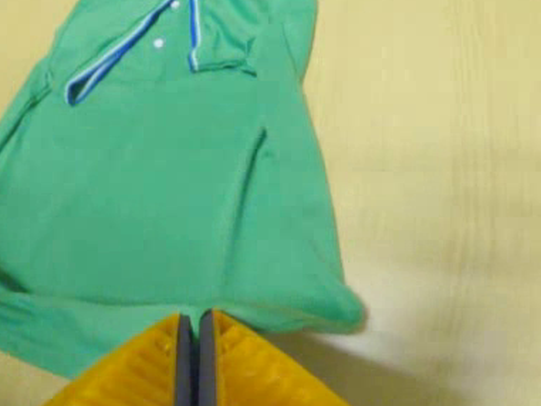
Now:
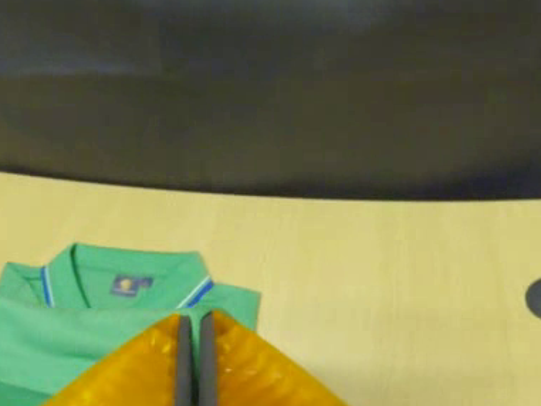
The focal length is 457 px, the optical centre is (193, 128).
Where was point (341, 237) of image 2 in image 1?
out of view
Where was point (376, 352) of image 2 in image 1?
out of view
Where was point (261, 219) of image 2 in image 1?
out of view
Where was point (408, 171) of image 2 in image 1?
out of view
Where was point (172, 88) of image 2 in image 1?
out of view
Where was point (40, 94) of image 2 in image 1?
out of view
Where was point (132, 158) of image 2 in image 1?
out of view
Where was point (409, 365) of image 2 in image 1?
out of view
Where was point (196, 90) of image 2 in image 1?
out of view
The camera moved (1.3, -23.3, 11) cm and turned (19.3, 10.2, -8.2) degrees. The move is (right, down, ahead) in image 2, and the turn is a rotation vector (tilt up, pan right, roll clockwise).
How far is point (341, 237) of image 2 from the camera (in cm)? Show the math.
Same point in image 1: out of view, so can't triangulate
Depth by eye ≈ 44.0 cm
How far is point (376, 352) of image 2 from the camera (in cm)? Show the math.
Same point in image 1: out of view, so can't triangulate
Depth by eye ≈ 32.1 cm
